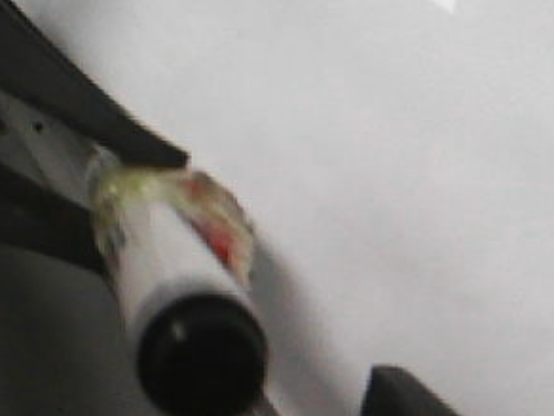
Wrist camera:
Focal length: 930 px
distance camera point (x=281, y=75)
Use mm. Point (x=281, y=75) is at a depth of 227mm.
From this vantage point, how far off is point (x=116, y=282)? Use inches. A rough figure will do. Point (x=116, y=282) appears at a camera distance of 6in.
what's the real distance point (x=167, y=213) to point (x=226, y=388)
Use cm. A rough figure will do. The actual distance between point (x=167, y=213) and point (x=226, y=388) is close to 4cm.
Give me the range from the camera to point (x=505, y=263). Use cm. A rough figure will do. Measured from the camera, point (x=505, y=263) is 19cm away.
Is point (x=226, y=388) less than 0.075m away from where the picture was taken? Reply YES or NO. NO
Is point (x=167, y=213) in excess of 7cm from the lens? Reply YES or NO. YES
